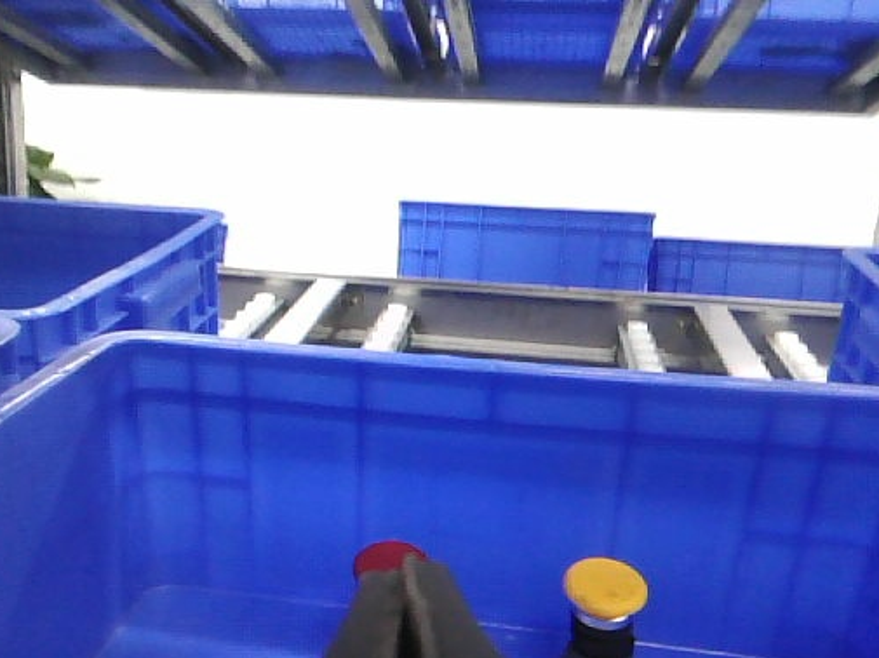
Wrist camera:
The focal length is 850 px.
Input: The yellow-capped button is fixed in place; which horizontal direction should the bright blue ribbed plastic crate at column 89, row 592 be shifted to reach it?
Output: right
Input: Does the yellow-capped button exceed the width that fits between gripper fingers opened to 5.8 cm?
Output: nope
